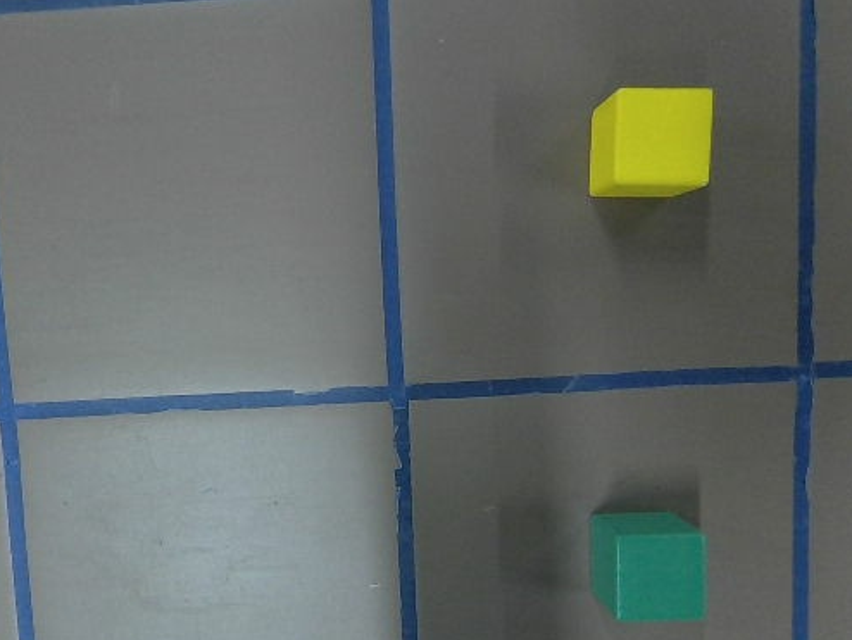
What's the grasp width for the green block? 61 mm
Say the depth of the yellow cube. 417 mm
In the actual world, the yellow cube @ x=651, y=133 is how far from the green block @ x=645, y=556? 226 mm
